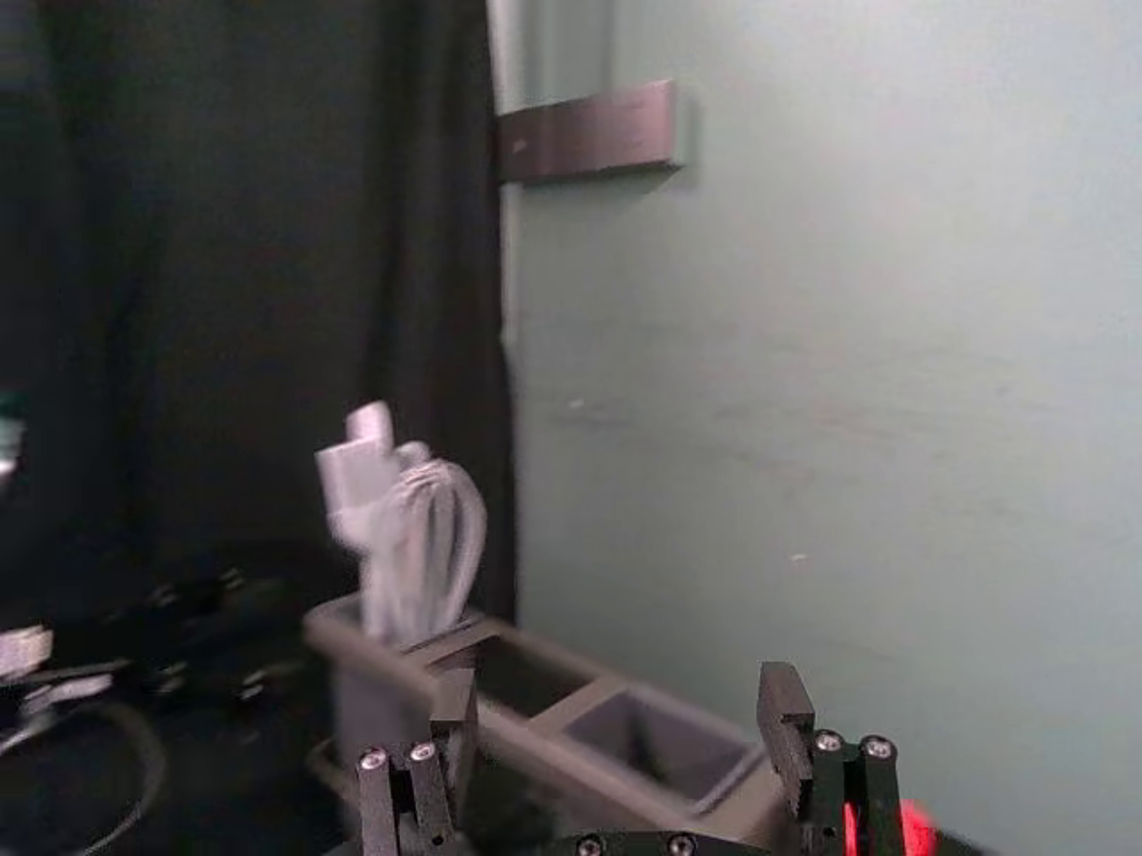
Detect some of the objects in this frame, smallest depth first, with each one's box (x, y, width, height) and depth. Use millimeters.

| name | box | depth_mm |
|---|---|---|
| gray desk organizer | [305, 597, 482, 248] | 284 |
| white charging cable | [366, 460, 119, 184] | 352 |
| black curtain | [29, 0, 487, 619] | 820 |

